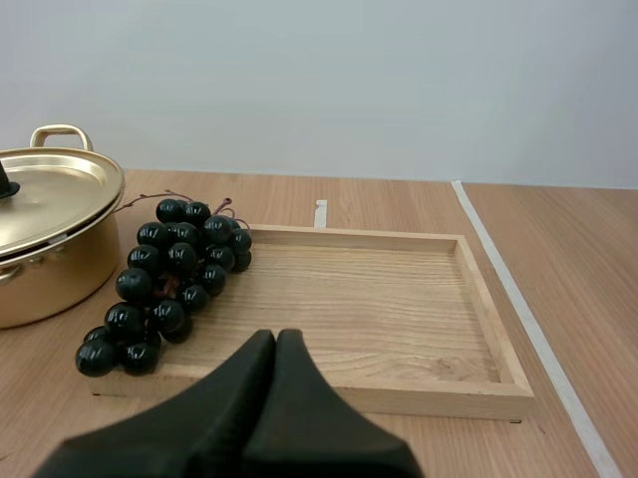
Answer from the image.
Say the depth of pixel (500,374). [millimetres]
Its depth is about 239 mm.
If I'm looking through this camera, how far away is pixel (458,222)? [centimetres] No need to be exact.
It's 40 cm away.
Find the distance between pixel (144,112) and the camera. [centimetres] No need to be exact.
Close to 44 cm.
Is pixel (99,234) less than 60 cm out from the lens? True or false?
true
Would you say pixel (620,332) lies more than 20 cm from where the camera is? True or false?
true
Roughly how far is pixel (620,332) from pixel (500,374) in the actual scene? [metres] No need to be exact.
Looks like 0.12 m.
